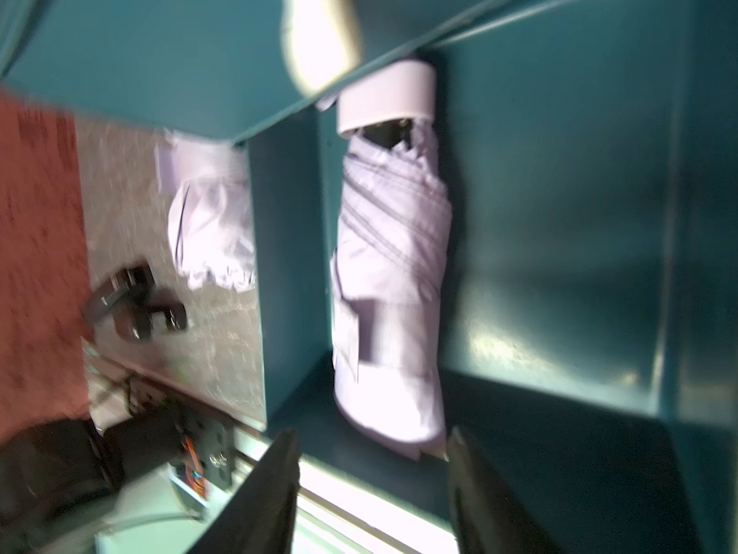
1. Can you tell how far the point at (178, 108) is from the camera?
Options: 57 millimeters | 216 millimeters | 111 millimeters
111 millimeters
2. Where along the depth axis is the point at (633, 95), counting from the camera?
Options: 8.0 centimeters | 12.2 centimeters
12.2 centimeters
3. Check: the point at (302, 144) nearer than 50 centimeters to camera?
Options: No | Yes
Yes
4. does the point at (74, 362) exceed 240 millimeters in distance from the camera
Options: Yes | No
Yes
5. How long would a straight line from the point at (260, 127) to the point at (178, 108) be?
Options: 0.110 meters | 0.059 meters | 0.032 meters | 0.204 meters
0.032 meters
